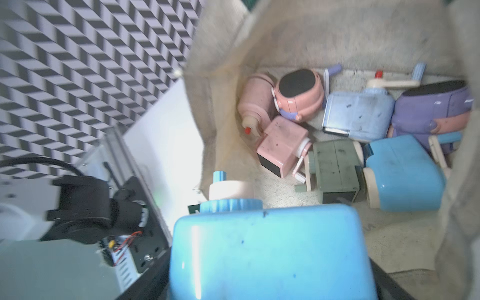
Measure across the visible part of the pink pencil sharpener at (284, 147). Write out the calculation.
Real span ~ 6.1 cm
Edge pixels: (264, 133), (300, 158)
Span in pixels = sqrt((300 - 264)**2 + (158 - 133)**2) = 44 px
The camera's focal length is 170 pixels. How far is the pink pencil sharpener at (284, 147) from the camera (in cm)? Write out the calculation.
Distance = focal length * real span / span in pixels = 170 * 6.1 / 44 = 23.6 cm
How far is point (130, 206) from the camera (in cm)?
30.7
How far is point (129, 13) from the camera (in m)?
0.395
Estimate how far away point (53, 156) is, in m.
0.444
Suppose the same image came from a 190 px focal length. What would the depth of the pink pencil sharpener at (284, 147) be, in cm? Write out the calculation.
Distance = focal length * real span / span in pixels = 190 * 6.1 / 44 = 26.3 cm
